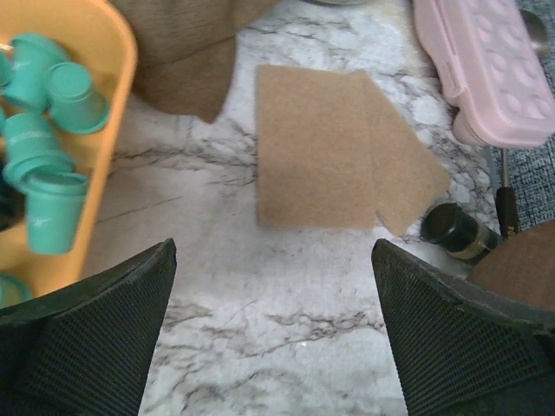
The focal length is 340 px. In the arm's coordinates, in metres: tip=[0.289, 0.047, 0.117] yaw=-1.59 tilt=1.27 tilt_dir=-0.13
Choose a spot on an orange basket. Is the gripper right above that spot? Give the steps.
Orange basket: pixel (89, 28)
Going straight down, the gripper lands at: (224, 287)
Error right in the picture ≈ -0.106 m
Error up in the picture ≈ 0.152 m
Picture right, in the arm's axes = (cos(yaw), sin(yaw)) = (cos(-1.59), sin(-1.59)) = (-0.019, -1.000)
Picture up, in the arm's axes = (-sin(yaw), cos(yaw)) = (1.000, -0.019)
Move = error right × picture right + error up × picture up = -0.106 × (-0.019, -1.000) + 0.152 × (1.000, -0.019) = (0.154, 0.103) m
Target = tip + move = (0.289, 0.047) + (0.154, 0.103) = (0.443, 0.150) m
Length of the move = √(0.154² + 0.103²) = 0.185 m
Lined up (within 0.02 m)? 0.185 ≥ 0.02, so no
